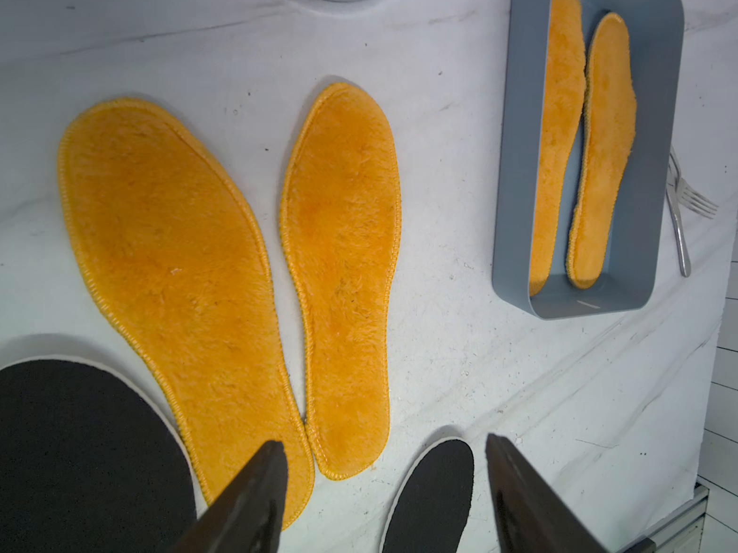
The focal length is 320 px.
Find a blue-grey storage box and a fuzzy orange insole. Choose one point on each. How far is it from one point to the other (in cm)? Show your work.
Blue-grey storage box: at (650, 7), depth ≈ 28.7 cm
Fuzzy orange insole: at (165, 235), depth ≈ 15.7 cm
Gap across the image ≈ 41.0 cm
Depth gap = 28.7 − 15.7 = 13.0 cm
Straight-line distance = √(gap across the image² + depth gap²) = √(41.0² + 13.0²) = 43.0 cm
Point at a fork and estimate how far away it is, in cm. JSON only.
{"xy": [691, 197], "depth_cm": 42.1}
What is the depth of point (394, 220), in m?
0.214
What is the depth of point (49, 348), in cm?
14.6
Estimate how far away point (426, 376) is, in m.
0.251
